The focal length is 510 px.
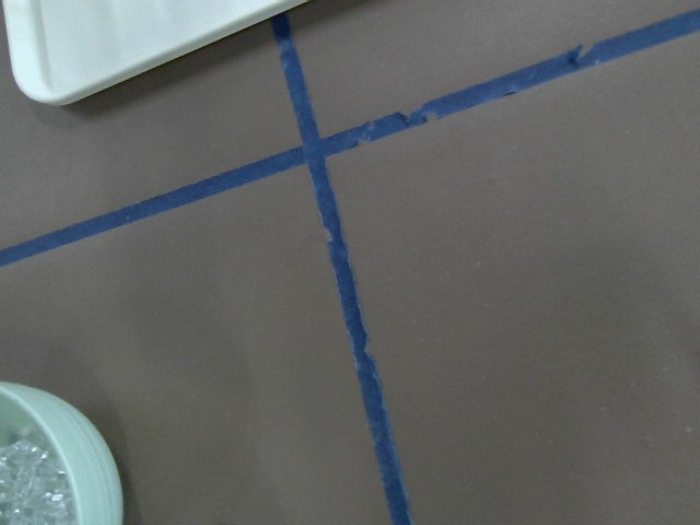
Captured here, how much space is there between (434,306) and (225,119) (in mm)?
150

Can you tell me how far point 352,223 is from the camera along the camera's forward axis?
25.0 cm

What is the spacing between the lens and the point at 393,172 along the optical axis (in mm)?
247

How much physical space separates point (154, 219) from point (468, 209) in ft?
0.557

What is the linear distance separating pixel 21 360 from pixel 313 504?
7.57 inches

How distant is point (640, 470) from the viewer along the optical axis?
207mm

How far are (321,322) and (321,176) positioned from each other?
0.241ft

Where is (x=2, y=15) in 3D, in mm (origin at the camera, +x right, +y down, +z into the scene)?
(-226, -159, 326)

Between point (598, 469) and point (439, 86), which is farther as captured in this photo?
point (439, 86)

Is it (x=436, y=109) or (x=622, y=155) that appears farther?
(x=436, y=109)

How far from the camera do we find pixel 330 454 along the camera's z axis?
0.792 feet

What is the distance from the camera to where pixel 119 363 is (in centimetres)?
27.7

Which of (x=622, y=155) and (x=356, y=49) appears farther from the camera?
(x=356, y=49)

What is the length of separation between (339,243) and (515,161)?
0.299 feet

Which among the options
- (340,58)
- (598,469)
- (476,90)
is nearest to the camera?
(598,469)

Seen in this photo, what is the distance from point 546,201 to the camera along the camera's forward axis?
227mm

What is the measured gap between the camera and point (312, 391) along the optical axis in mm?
247

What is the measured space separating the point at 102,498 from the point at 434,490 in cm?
15.1

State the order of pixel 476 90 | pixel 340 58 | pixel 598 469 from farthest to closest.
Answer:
1. pixel 340 58
2. pixel 476 90
3. pixel 598 469

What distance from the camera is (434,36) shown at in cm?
24.8

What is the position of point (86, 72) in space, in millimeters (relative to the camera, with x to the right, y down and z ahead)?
(-156, -111, 298)

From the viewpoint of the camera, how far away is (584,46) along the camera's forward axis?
9.03 inches

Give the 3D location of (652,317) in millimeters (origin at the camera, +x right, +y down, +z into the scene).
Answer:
(126, 24, 212)
